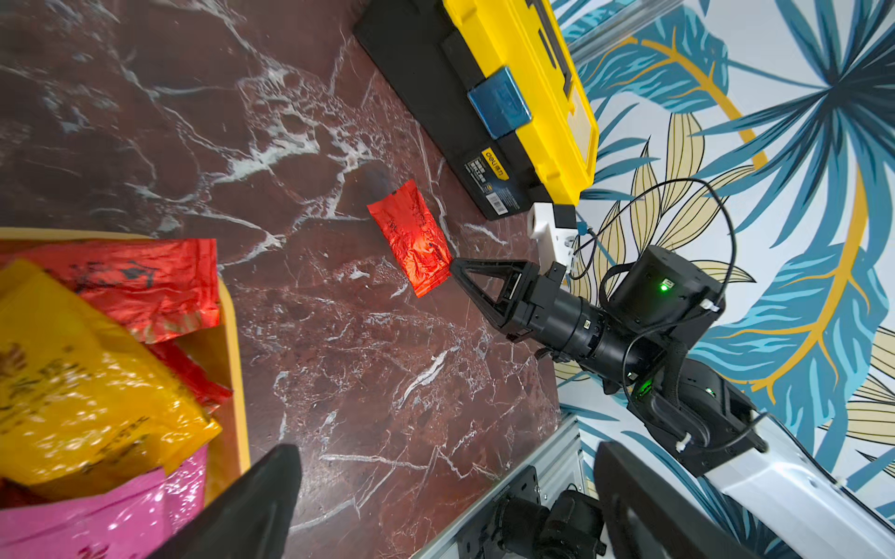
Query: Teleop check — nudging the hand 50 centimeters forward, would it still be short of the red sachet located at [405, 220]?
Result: No
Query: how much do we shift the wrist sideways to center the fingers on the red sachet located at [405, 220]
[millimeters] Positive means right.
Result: -40
